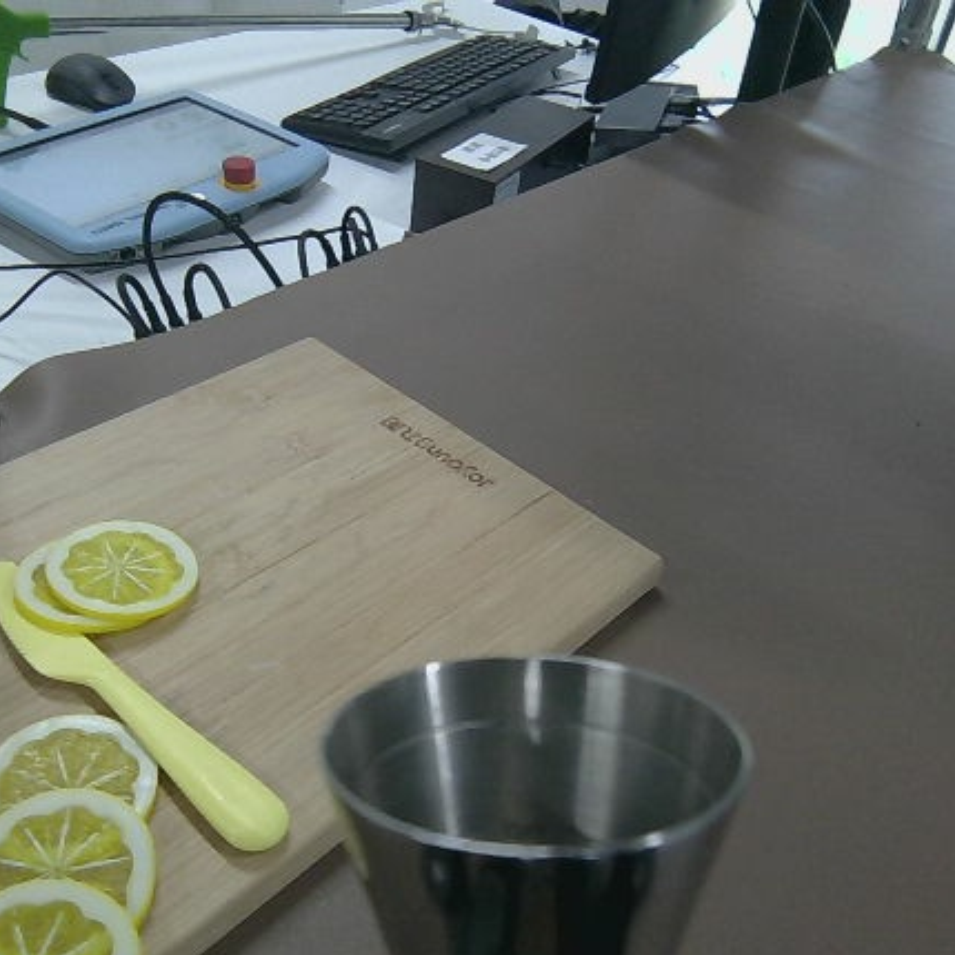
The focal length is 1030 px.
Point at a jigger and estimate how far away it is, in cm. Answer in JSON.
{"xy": [536, 805], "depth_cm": 16.3}
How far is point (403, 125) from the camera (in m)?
1.07
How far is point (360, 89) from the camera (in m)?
1.16
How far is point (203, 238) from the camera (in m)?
0.90
